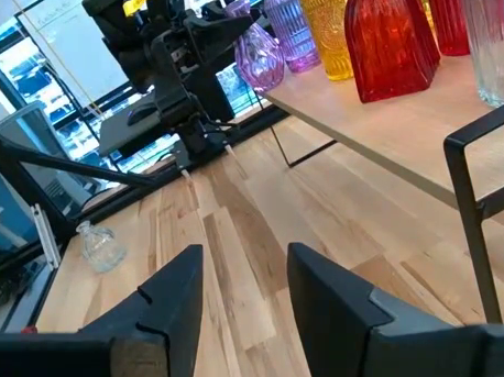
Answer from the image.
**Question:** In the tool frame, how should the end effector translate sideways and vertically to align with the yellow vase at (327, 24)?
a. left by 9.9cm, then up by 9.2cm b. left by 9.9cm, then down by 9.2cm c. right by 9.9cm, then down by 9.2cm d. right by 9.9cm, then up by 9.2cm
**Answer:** d

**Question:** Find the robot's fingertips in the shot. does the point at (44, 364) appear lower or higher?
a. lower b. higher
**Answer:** a

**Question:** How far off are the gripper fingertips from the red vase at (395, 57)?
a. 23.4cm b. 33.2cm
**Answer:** a

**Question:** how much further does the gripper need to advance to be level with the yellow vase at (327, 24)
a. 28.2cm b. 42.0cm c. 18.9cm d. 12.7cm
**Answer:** a

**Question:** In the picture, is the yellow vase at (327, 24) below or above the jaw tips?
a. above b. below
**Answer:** a

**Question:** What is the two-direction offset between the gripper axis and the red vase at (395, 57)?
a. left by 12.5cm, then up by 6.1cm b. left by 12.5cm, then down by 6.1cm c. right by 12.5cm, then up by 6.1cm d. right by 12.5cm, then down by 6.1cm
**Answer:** c

